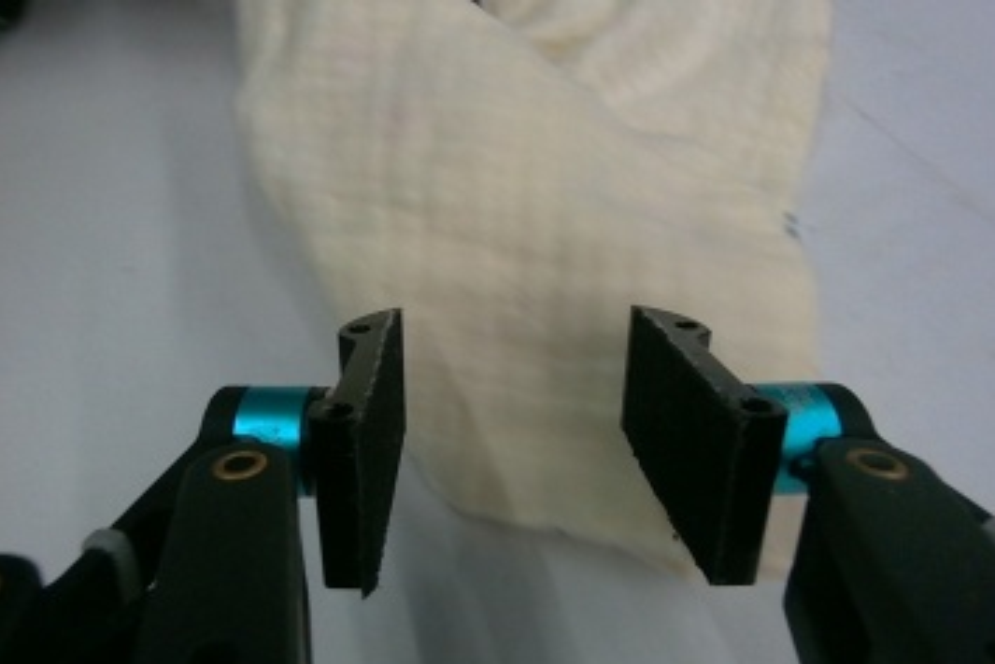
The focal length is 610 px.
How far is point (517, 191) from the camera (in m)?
0.163
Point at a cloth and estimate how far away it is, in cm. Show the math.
Position in the image: (533, 239)
Endpoints: (326, 288), (814, 288)
Apparent span = 814 - 326 = 488 px
Physical span ≈ 12.2 cm
Distance from the camera = focal length · physical span / apparent span = 610 · 12.2 / 488 = 15.2 cm
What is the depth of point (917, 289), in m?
0.149
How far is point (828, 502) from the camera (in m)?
0.061
